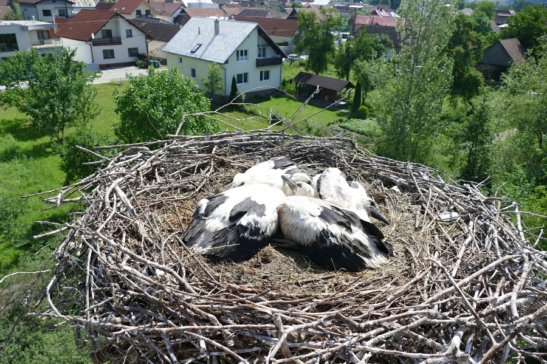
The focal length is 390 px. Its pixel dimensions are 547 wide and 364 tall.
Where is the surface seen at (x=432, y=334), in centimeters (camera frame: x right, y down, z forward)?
(135, 130, 335)

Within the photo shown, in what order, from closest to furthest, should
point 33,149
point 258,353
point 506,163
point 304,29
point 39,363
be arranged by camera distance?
point 258,353, point 39,363, point 506,163, point 33,149, point 304,29

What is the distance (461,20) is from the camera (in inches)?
1001

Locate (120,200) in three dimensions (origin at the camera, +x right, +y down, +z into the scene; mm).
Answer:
(-1803, 222, 4641)

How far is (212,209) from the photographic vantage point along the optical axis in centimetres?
462

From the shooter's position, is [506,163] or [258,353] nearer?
[258,353]

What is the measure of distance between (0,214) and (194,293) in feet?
35.0

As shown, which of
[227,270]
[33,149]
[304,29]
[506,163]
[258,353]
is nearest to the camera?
[258,353]

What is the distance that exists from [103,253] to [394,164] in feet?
15.1

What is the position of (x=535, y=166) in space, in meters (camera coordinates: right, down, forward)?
(9.07, -0.53, 13.60)

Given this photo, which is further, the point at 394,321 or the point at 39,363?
the point at 39,363

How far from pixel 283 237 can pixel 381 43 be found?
135 feet

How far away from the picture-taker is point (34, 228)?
12633 millimetres

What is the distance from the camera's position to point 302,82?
30.8m

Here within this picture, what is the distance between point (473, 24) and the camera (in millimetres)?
25594

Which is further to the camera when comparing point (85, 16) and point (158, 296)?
point (85, 16)

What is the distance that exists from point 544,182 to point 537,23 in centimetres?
2996

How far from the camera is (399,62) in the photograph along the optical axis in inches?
588

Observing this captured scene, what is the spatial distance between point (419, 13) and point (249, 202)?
40.8 ft

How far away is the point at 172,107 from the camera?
11891mm

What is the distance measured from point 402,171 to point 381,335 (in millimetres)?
3824

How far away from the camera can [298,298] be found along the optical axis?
11.9 feet

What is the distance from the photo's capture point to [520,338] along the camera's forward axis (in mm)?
3098
